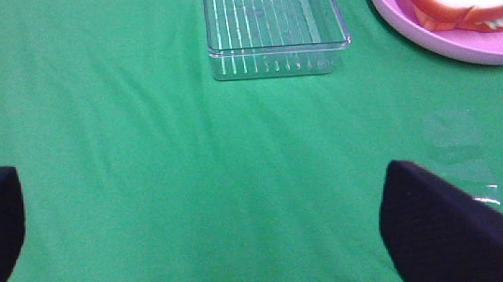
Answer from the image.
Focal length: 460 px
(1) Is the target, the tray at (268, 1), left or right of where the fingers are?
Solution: right
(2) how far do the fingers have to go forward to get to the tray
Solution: approx. 427mm
